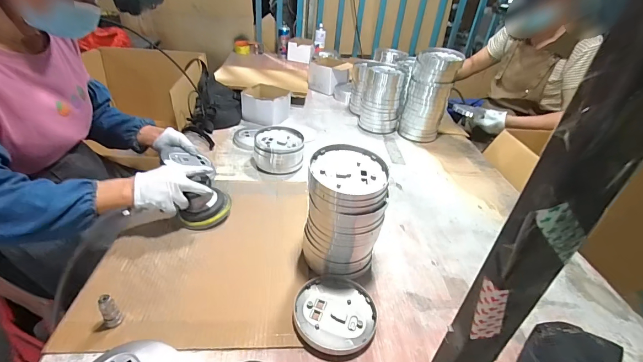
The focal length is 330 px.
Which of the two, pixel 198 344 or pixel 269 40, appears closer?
pixel 198 344

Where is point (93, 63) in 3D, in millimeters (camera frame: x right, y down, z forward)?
(-850, -439, 1235)

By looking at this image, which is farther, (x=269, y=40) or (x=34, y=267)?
(x=269, y=40)

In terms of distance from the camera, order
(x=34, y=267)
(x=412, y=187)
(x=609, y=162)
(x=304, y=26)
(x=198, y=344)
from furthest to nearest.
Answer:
(x=304, y=26) > (x=412, y=187) > (x=34, y=267) > (x=198, y=344) > (x=609, y=162)

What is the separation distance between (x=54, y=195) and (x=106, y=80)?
0.89m

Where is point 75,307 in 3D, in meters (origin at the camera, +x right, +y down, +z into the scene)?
(-0.380, 0.196, 0.512)

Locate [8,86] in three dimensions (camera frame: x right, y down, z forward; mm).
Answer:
(-524, -158, 555)

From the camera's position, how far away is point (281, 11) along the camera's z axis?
5.784 feet

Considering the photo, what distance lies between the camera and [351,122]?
117.6 cm

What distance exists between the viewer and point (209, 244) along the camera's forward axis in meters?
0.66

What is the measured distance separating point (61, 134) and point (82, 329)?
390mm

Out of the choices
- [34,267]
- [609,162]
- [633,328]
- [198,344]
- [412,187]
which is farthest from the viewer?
[412,187]

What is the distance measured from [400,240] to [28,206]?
0.66 meters

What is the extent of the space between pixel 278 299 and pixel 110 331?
0.25 m

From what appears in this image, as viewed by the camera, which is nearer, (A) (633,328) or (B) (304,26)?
(A) (633,328)

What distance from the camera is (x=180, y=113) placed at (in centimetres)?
101.3

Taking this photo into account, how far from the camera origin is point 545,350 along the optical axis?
1.584 feet

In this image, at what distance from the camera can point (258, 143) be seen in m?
0.87

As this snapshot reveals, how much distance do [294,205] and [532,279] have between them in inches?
23.62

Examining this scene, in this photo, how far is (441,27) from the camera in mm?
1844

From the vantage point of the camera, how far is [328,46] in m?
1.81

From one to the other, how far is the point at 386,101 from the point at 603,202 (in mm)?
990

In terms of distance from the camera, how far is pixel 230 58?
1.62 meters
